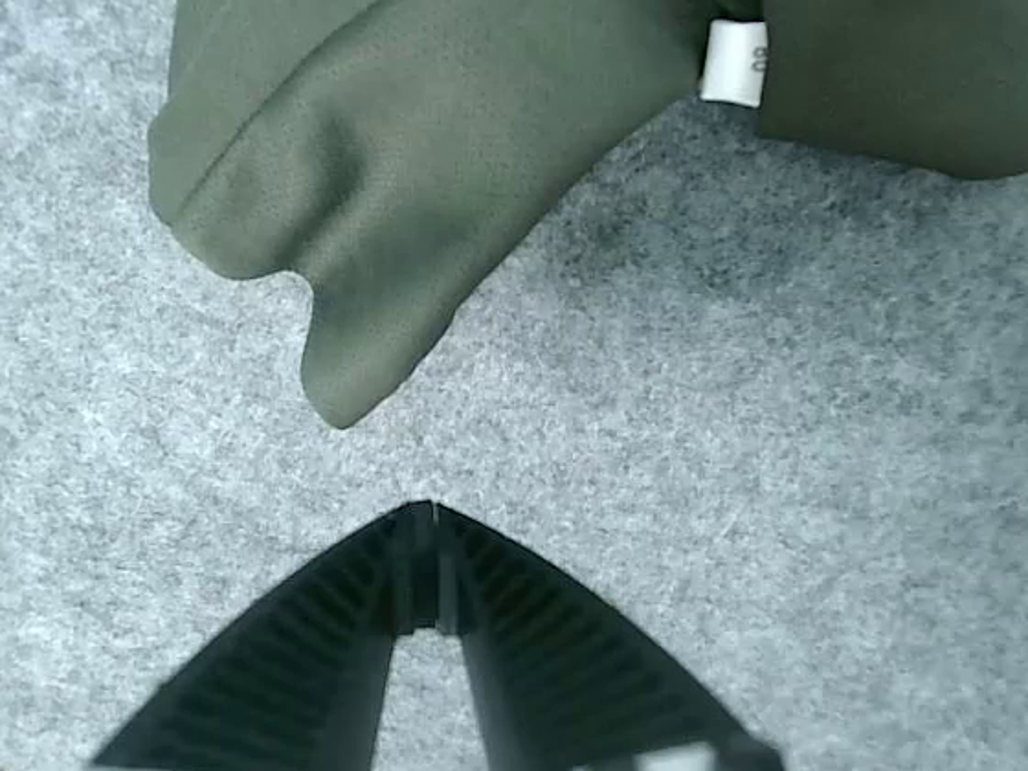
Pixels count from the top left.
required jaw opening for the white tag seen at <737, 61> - 1.0 cm
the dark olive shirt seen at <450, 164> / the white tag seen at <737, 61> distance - 5.0 cm
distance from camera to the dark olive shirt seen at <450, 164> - 13.1 cm
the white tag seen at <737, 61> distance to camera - 13.6 cm
